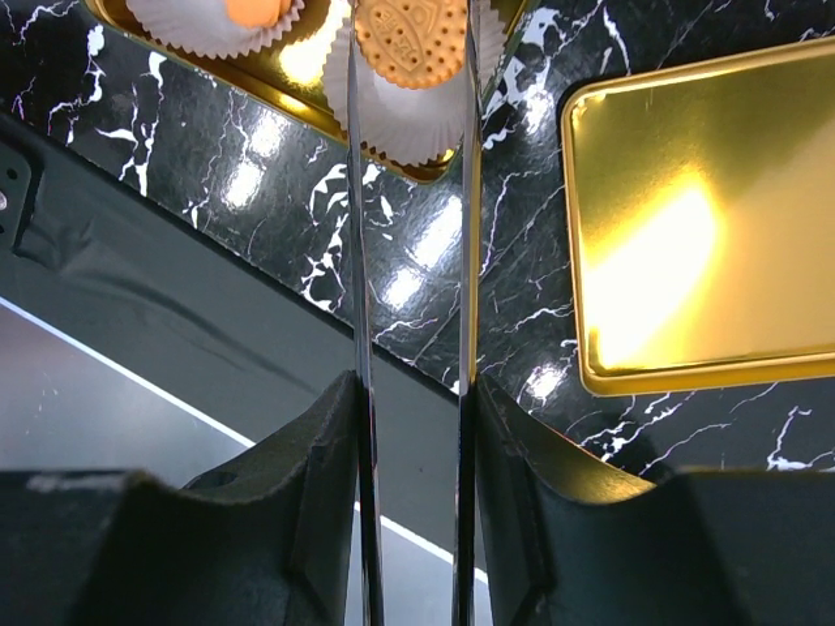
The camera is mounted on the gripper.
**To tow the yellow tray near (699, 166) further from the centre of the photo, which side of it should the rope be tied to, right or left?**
Right

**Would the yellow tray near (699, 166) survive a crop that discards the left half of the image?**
Yes

